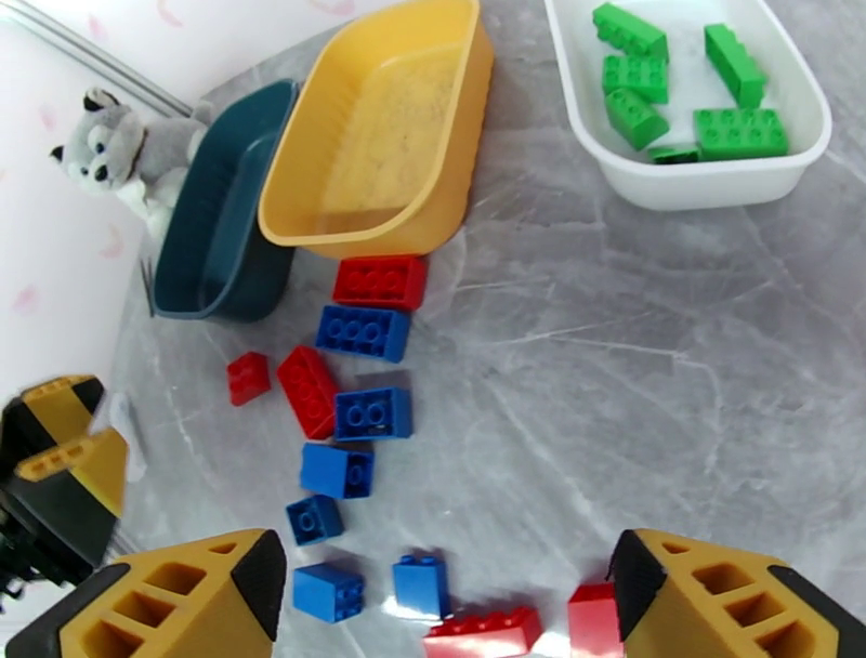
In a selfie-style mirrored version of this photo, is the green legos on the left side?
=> yes
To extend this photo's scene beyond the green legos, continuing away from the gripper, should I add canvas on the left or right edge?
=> right
